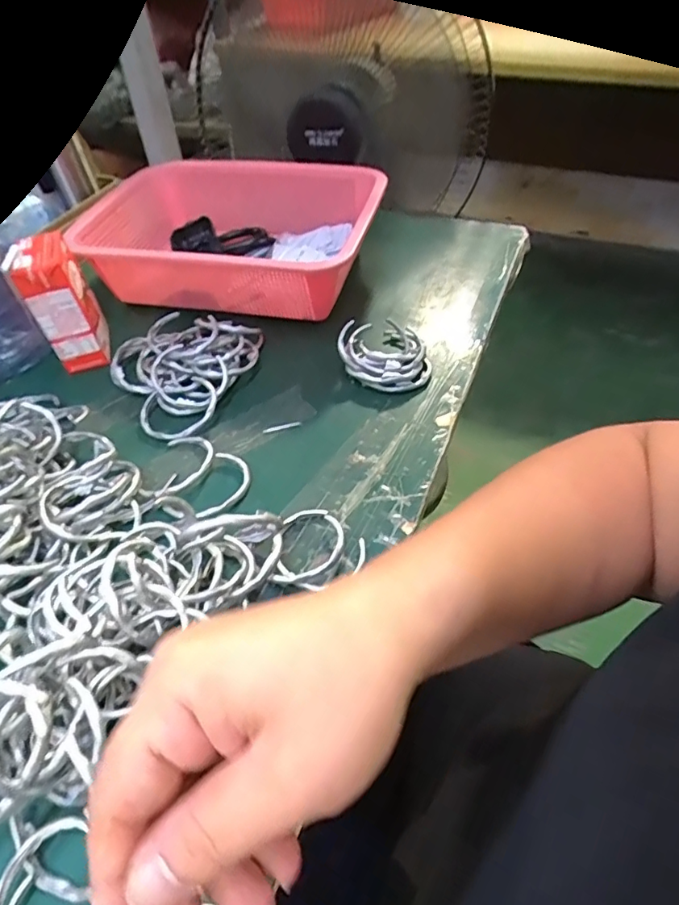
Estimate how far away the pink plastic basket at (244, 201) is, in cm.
57.8
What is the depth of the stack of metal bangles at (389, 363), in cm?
48.3
